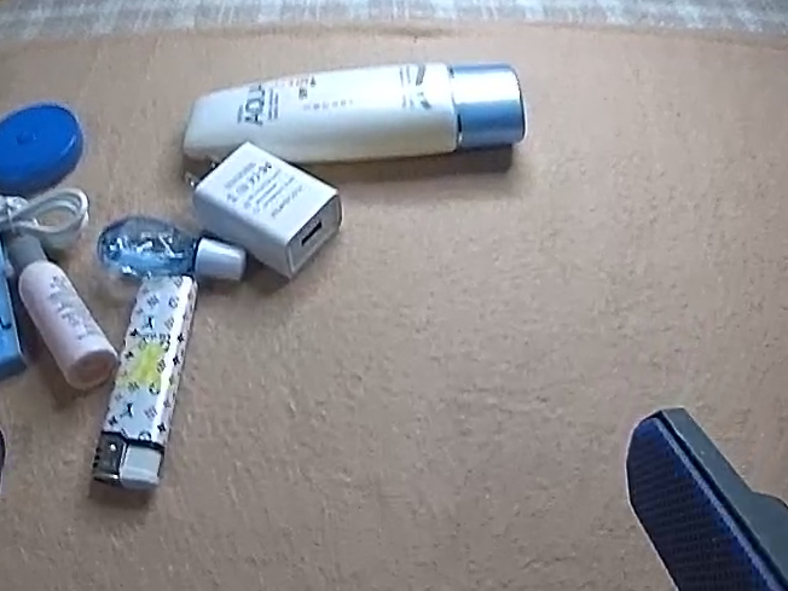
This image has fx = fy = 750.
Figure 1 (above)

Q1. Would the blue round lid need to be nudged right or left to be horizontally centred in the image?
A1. right

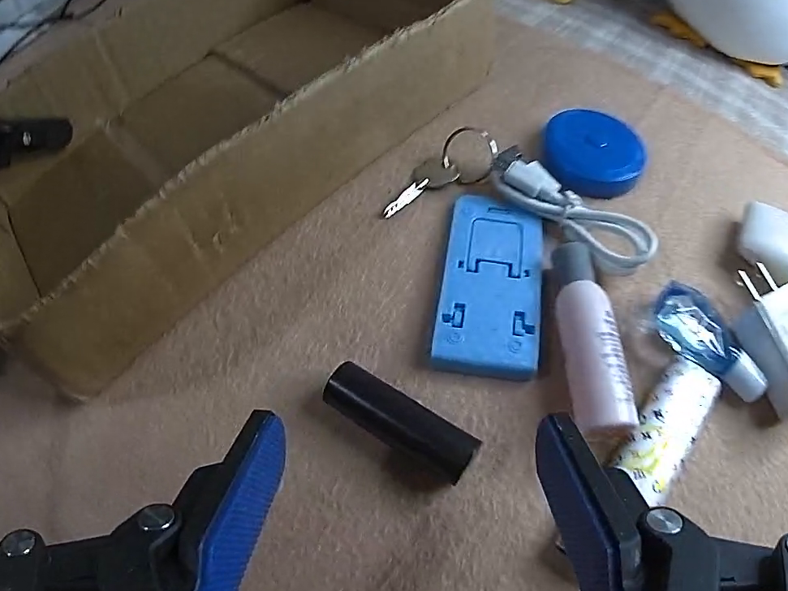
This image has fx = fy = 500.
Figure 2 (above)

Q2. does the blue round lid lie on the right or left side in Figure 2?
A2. right

